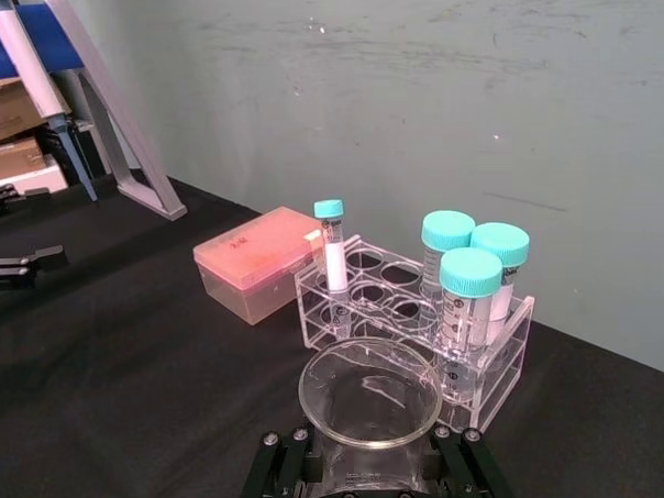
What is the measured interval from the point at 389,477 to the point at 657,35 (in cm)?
53.9

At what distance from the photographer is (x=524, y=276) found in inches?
26.73

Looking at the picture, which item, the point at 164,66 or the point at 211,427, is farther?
the point at 164,66

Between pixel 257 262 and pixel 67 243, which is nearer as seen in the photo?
pixel 257 262

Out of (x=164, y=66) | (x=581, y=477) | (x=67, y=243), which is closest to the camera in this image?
(x=581, y=477)

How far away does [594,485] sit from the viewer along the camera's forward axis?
257 mm

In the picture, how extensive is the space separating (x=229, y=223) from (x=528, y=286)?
0.470m

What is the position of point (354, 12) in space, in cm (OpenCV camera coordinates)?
(3.5, -37.2, 67.2)

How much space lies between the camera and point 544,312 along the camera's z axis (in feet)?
2.243

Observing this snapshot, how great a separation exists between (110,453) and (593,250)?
1.983 ft

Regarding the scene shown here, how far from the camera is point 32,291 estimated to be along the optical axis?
1.566ft

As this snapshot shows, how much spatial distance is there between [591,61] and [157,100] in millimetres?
1108

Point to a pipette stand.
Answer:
(107,112)

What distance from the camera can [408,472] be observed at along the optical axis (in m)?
0.128

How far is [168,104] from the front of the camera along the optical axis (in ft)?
3.938

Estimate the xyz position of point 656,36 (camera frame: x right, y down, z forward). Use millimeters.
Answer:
(341, -223, 446)

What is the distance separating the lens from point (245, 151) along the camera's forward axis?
104.8 centimetres

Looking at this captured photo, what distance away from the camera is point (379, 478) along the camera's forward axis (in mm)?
126
